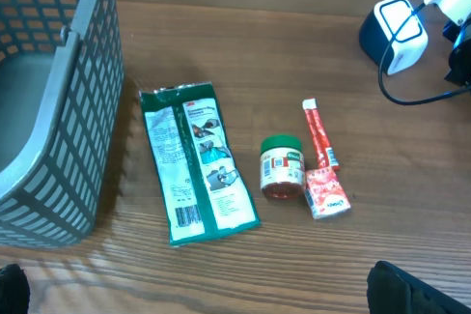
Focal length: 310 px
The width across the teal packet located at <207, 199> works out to 12.3 cm.
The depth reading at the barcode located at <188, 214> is 47.3 cm.
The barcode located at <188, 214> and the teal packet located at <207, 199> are 3.9 cm apart.
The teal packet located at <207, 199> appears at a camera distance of 48.6 cm.
